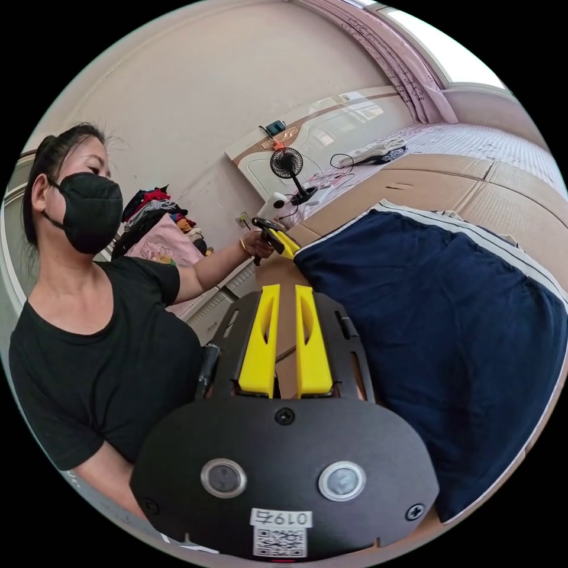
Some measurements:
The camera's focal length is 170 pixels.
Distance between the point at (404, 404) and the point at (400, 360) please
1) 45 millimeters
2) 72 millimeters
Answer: 2)
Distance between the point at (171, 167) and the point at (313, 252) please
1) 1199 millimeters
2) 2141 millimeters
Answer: 2)
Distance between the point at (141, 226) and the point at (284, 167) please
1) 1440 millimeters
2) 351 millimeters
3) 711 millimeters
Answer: 1)
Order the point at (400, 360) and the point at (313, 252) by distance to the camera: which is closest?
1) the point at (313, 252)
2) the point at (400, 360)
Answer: 2)
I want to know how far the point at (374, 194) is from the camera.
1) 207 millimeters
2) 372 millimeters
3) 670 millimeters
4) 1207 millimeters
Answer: 3)
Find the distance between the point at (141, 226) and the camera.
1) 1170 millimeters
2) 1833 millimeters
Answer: 1)
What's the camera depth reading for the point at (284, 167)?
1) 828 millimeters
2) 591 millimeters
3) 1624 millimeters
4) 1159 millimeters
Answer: 4)
